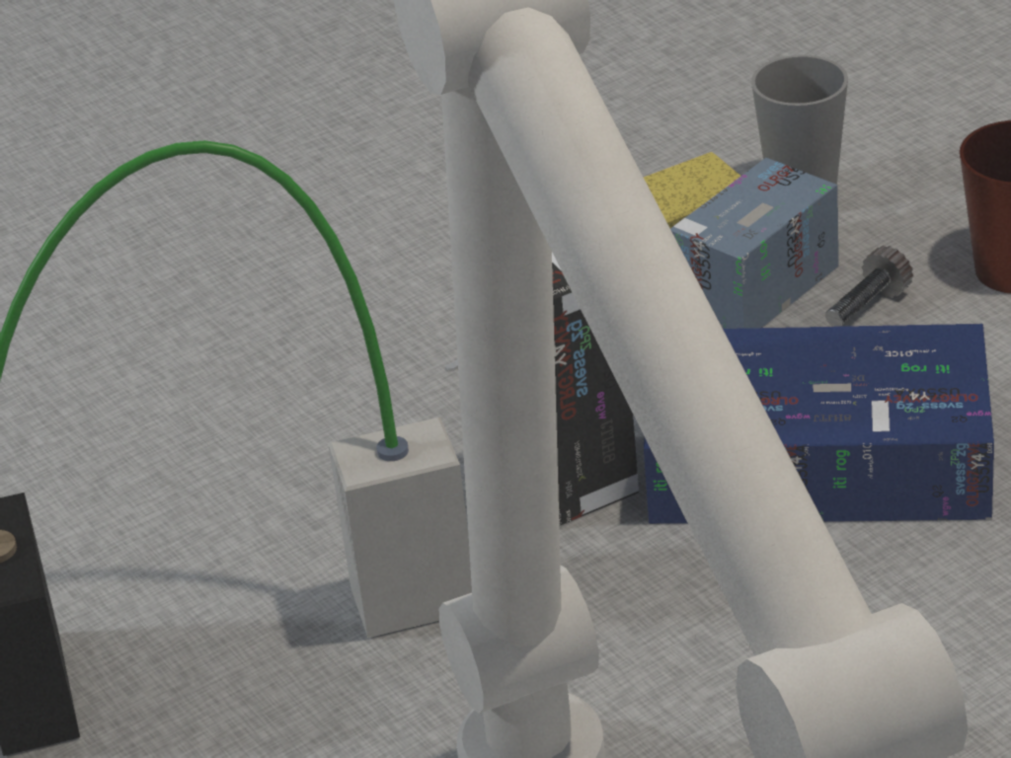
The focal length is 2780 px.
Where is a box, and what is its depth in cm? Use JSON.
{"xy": [761, 243], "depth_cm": 206.8}
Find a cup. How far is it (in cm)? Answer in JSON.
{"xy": [802, 113], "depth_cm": 215.4}
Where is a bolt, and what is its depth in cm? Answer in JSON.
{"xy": [879, 279], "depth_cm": 210.8}
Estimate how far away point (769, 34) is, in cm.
245.9
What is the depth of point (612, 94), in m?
2.400
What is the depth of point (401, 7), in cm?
136.5
